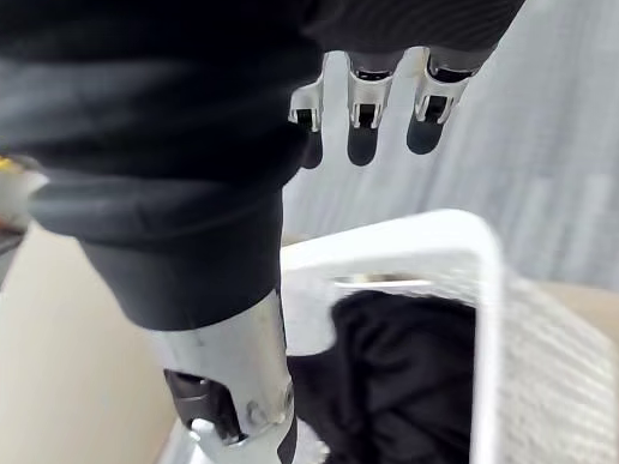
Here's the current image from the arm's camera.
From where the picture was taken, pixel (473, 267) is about 16.1 centimetres away.
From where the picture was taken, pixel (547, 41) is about 80.6 centimetres away.
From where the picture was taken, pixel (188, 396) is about 7.3 centimetres away.
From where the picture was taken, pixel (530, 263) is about 65.9 centimetres away.
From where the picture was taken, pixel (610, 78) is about 65.8 centimetres away.
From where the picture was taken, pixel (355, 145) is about 16.3 centimetres away.
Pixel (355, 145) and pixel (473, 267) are 7.7 centimetres apart.
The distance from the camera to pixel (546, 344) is 14.5 centimetres.
